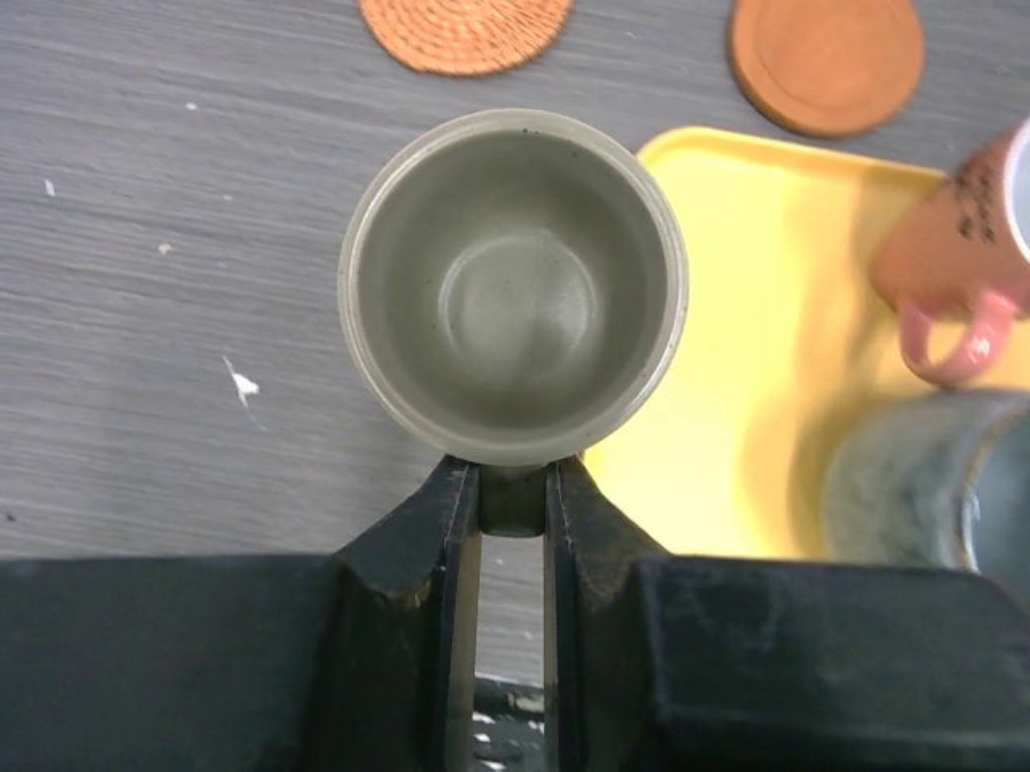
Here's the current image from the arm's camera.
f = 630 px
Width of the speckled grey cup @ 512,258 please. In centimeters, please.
6.3 centimeters

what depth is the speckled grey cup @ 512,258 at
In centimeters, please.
13.6 centimeters

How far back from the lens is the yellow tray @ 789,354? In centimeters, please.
27.4 centimeters

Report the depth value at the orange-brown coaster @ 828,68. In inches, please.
11.2 inches

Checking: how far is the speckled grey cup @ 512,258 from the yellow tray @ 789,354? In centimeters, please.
18.3 centimeters

